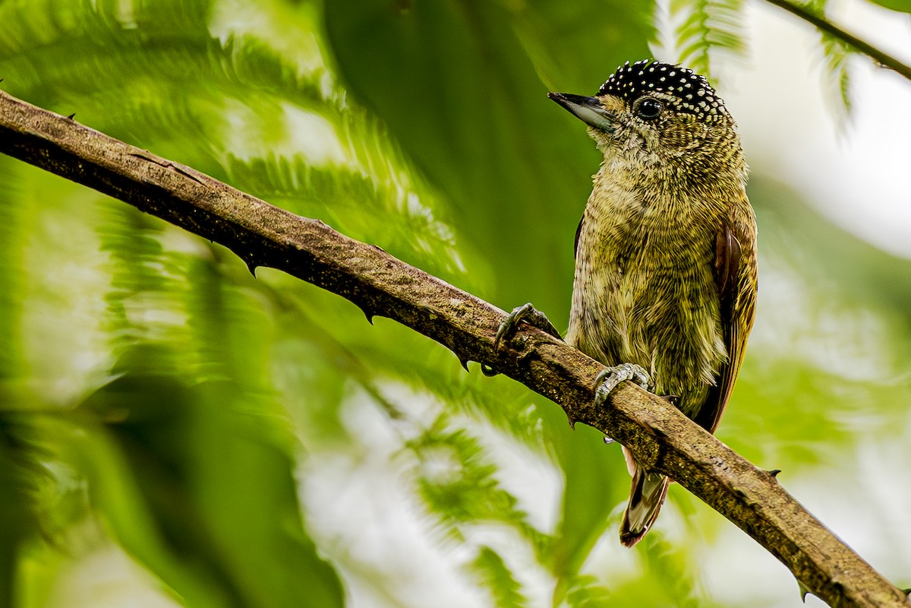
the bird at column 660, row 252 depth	0.26 m
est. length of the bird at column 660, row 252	0.09 m
